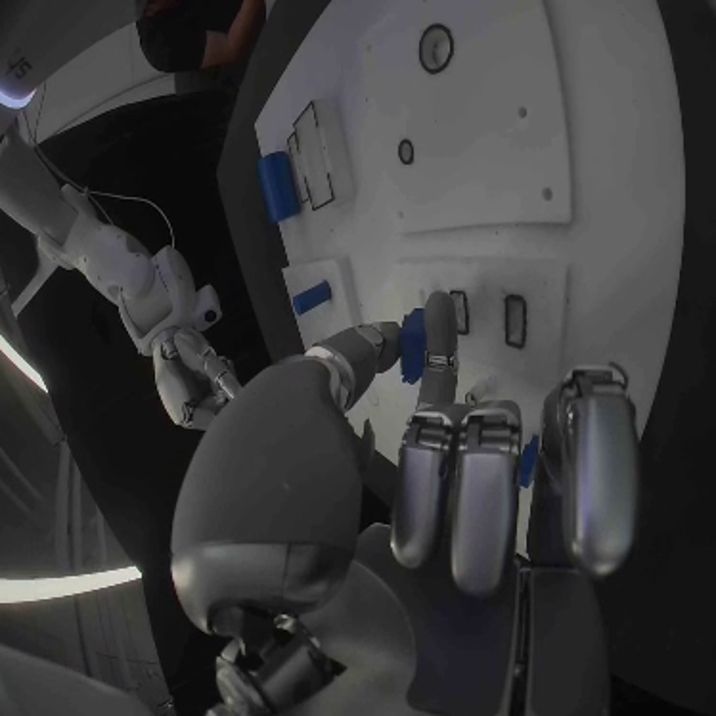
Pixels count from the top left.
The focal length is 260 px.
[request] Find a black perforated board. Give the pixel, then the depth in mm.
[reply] Not visible
